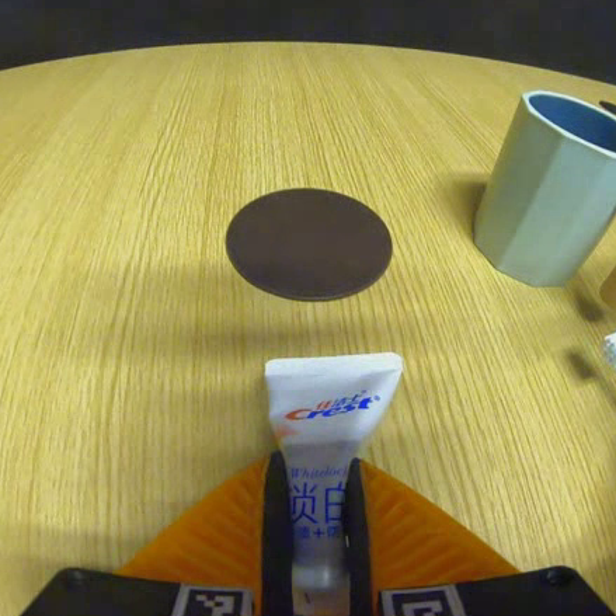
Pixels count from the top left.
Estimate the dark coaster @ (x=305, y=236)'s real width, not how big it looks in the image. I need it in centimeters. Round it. 10 cm.
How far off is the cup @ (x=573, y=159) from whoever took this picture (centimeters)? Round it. 20 cm.
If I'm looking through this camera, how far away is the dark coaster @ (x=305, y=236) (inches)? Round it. 11 in.
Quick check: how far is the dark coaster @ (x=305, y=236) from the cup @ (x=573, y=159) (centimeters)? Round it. 17 cm.
